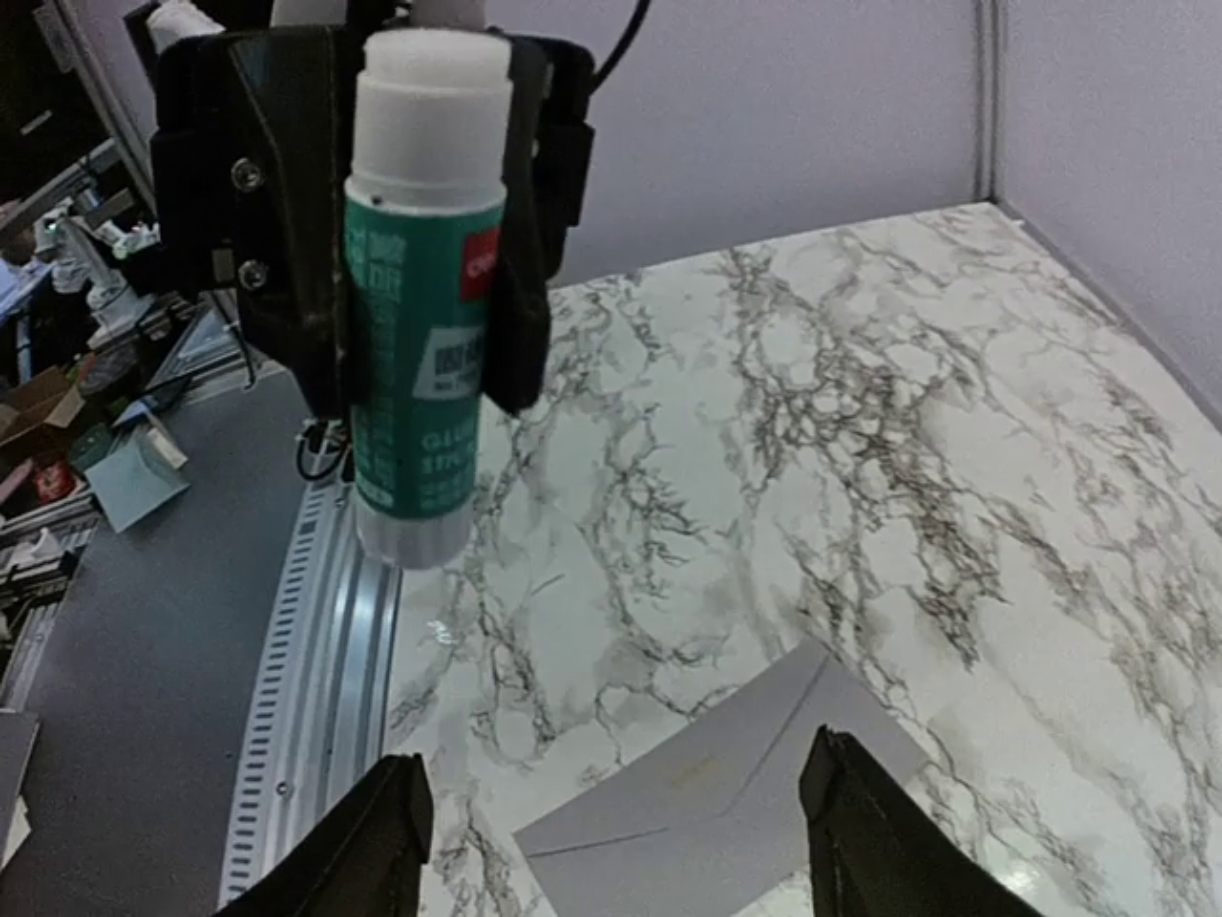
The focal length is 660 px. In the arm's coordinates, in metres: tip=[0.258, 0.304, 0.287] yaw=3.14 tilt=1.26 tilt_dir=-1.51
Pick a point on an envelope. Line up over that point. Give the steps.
Envelope: at (697, 830)
Going straight down, the gripper lands: below the picture
Offset right in the picture: about -0.004 m
Offset up in the picture: about 0.056 m
Picture right, in the arm's axes = (cos(yaw), sin(yaw)) = (cos(3.14), sin(3.14)) = (-1.000, 0.002)
Picture up, in the arm's axes = (-sin(yaw), cos(yaw)) = (-0.002, -1.000)
Move = offset right * picture right + offset up * picture up = -0.004 * (-1.000, 0.002) + 0.056 * (-0.002, -1.000) = (0.004, -0.056) m
Target = tip + move = (0.258, 0.304) + (0.004, -0.056) = (0.262, 0.248) m
Distance to move = sqrt(0.004^2 + (-0.056)^2) = 0.056 m
Lined up already (within 0.02 m)? 0.056 >= 0.02, so no
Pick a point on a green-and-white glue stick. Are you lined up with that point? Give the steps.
Green-and-white glue stick: at (426, 191)
Going straight down, the gripper lands: below the picture
Offset right in the picture: about -0.001 m
Offset up in the picture: about 0.036 m
Picture right, in the arm's axes = (cos(yaw), sin(yaw)) = (cos(3.14), sin(3.14)) = (-1.000, 0.002)
Picture up, in the arm's axes = (-sin(yaw), cos(yaw)) = (-0.002, -1.000)
Move = offset right * picture right + offset up * picture up = -0.001 * (-1.000, 0.002) + 0.036 * (-0.002, -1.000) = (0.001, -0.036) m
Target = tip + move = (0.258, 0.304) + (0.001, -0.036) = (0.259, 0.268) m
Distance to move = sqrt(0.001^2 + (-0.036)^2) = 0.036 m
Lined up (within 0.02 m)? 0.036 >= 0.02, so no
